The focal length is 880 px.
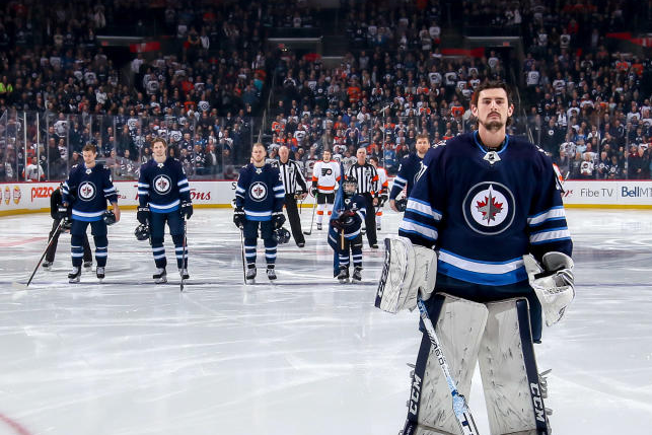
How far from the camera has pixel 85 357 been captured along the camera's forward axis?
5.47 metres

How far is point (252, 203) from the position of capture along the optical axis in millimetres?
9361

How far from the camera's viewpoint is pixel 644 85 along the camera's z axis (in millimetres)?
27894

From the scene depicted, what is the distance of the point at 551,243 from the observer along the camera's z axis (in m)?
3.35

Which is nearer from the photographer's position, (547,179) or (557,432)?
(547,179)

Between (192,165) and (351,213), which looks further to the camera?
(192,165)

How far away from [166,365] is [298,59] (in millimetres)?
25883

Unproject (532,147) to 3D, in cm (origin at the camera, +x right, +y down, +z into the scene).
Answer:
(80, -27, 341)

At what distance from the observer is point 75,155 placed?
20925 mm

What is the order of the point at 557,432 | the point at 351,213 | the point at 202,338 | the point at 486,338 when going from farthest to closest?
the point at 351,213 > the point at 202,338 > the point at 557,432 > the point at 486,338

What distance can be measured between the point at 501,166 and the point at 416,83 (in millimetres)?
25774

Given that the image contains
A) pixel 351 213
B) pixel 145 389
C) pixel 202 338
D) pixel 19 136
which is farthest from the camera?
pixel 19 136

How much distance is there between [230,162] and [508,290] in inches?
776

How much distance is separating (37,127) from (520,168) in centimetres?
1881

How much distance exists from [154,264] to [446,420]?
25.9 feet

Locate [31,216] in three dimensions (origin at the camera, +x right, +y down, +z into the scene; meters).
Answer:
(-6.71, -0.02, 20.02)

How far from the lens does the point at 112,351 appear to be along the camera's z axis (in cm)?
566

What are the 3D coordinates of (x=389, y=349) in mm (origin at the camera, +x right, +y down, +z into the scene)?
(415, 857, 5755)

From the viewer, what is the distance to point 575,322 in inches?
266

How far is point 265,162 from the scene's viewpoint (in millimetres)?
9557

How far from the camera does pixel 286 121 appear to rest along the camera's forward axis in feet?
75.2

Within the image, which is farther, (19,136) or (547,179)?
(19,136)

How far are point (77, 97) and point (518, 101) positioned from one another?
13.4 meters
